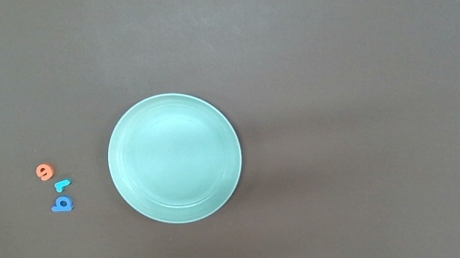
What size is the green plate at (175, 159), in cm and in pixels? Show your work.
Real size ≈ 19.9 cm
Opposite edges: (108, 158), (241, 158)
Size in the image = 241 - 108 = 133 px
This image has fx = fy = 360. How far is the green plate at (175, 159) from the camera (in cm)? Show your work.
Depth = focal length · real size / size in the image = 360 · 19.9 / 133 = 53.9 cm
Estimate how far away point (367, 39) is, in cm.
50.2
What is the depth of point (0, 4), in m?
0.51
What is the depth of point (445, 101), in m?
0.52
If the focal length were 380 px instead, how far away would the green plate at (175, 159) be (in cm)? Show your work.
Depth = focal length · real size / size in the image = 380 · 19.9 / 133 = 56.9 cm
